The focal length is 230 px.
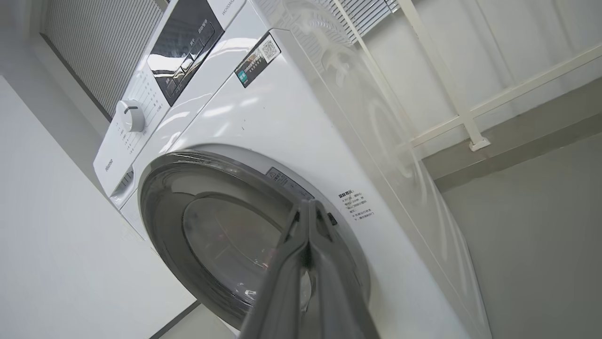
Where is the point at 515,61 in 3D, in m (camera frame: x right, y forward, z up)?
(0.880, 0.889, 0.519)

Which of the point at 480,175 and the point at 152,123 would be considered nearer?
the point at 152,123

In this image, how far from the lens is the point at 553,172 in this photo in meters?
0.710

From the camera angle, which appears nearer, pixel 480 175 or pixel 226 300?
pixel 226 300

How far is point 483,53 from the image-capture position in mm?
919

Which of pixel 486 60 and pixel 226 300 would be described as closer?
pixel 226 300

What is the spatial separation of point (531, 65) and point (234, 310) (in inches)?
54.25

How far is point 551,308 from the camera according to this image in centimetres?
44.6

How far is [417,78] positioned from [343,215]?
3.536ft

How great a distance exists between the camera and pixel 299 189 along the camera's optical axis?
0.258 metres

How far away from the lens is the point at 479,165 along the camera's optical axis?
93.2 cm

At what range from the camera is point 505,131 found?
0.968m

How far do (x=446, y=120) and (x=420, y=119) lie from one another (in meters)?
0.116

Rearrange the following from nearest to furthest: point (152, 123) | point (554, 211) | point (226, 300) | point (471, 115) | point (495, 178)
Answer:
1. point (152, 123)
2. point (226, 300)
3. point (554, 211)
4. point (495, 178)
5. point (471, 115)

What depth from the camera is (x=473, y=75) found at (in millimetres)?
965

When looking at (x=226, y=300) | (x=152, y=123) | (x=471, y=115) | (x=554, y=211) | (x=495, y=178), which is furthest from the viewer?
(x=471, y=115)

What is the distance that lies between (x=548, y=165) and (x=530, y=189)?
12.7 centimetres

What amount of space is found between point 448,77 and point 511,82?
247 mm

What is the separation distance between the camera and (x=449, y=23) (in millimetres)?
916

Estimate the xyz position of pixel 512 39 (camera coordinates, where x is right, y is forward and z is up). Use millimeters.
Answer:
(845, 858, 594)

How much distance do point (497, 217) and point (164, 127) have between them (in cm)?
95.6

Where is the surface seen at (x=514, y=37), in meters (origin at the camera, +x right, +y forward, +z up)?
(0.850, 0.852, 0.596)

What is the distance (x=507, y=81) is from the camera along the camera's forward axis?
0.927m
